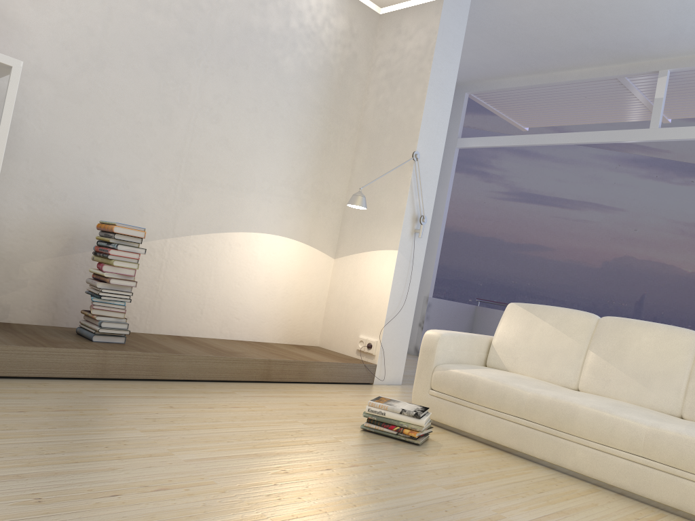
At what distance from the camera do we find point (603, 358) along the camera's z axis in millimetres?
3583

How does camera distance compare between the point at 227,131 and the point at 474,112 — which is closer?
the point at 227,131

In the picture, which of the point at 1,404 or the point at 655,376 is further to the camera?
the point at 655,376

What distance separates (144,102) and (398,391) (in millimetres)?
2792

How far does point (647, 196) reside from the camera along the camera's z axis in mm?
10847

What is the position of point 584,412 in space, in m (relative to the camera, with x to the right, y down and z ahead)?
(1.19, 0.77, 3.03)

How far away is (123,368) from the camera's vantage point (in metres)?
3.31

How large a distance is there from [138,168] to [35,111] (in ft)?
2.27

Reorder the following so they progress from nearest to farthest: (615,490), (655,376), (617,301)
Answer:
(615,490) → (655,376) → (617,301)

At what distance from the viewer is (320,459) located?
8.37 feet

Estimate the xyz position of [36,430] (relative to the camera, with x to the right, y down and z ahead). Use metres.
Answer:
(-1.17, 0.64, 2.26)

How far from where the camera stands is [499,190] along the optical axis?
11078mm

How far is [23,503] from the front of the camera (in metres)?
1.65

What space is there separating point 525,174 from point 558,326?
771 cm

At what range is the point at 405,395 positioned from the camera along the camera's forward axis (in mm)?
4546

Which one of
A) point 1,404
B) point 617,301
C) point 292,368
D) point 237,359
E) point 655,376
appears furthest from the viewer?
point 617,301

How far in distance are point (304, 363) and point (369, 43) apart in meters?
2.92

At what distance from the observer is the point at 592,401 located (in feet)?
10.2

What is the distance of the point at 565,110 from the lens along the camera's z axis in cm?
790

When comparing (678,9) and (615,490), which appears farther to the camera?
(678,9)

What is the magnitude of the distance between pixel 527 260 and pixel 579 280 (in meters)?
0.99

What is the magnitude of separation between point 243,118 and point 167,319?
5.20ft

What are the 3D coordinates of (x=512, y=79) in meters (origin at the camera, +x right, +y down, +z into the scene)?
(2.02, -2.22, 7.35)
